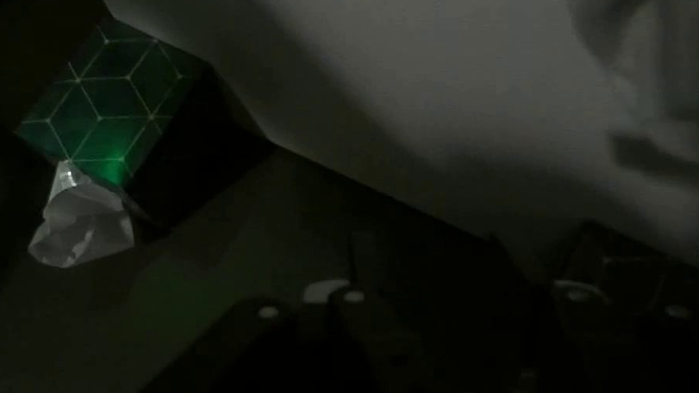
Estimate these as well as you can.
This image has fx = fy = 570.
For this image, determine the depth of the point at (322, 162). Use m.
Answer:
0.569m
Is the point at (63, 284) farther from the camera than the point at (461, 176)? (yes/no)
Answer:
Yes
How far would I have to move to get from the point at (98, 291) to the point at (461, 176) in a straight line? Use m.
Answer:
0.363m
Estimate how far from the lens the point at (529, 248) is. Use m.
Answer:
0.519m
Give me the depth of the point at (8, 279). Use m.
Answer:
0.555m
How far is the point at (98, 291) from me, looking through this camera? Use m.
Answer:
0.548m
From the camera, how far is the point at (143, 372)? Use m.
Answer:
0.520m
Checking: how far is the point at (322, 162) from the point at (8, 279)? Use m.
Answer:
0.333m
